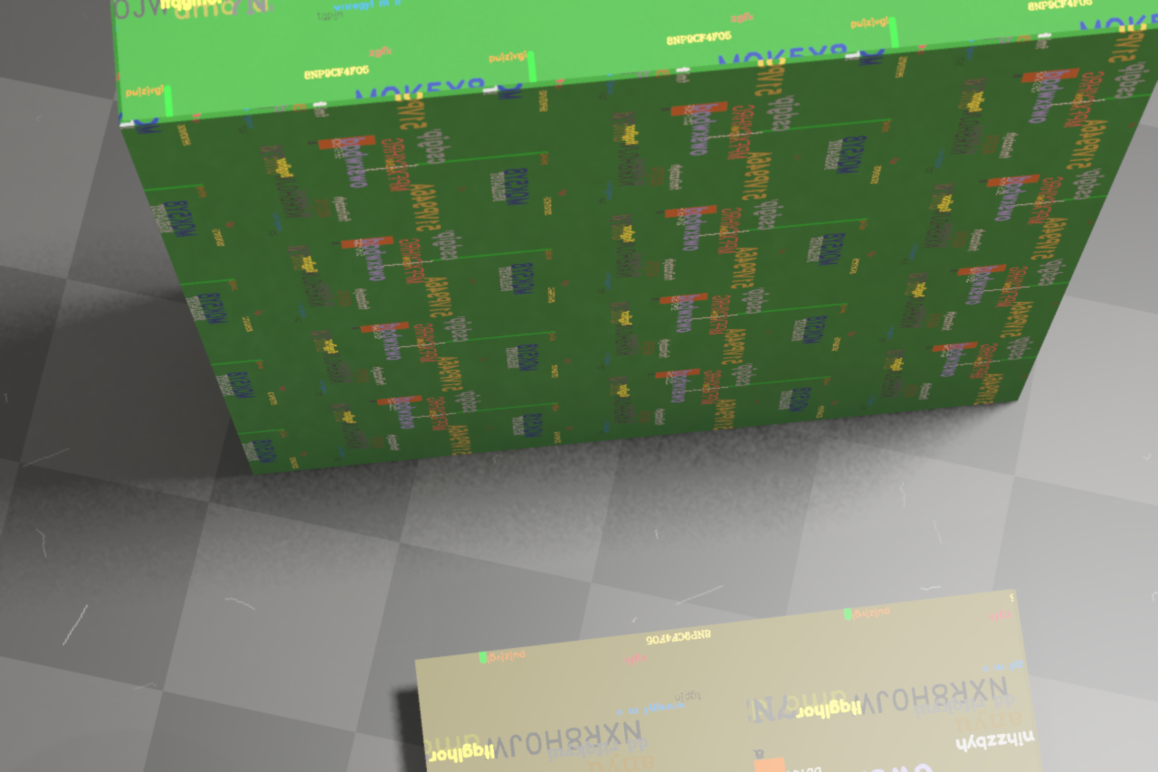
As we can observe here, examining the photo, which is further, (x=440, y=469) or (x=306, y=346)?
(x=440, y=469)

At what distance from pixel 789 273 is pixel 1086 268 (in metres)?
0.168

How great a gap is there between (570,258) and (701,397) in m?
0.135

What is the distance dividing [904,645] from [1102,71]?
242mm

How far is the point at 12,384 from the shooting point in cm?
97.3

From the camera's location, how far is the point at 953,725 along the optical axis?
923 millimetres

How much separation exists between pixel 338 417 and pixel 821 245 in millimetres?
154

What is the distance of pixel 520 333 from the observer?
860 mm

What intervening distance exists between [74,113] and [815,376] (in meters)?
0.209

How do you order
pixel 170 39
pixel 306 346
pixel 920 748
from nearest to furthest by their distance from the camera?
pixel 170 39
pixel 306 346
pixel 920 748

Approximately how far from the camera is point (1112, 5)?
2.293 feet

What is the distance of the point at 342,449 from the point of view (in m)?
0.950

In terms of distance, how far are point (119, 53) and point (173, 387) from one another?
28.3cm

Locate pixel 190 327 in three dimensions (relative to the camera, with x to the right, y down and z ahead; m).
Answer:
(-0.099, -0.015, 0.977)

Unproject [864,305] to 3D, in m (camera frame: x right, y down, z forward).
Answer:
(0.064, -0.018, 0.866)

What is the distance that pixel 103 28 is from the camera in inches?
39.23

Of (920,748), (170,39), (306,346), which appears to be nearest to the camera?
(170,39)

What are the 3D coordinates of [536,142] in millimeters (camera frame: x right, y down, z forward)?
(-8, -46, 728)

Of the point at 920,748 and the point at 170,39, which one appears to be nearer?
the point at 170,39

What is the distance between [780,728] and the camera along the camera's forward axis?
92.3cm

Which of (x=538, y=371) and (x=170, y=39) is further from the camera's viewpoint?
(x=538, y=371)

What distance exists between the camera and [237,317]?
2.707 ft

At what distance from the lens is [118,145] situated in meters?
0.989
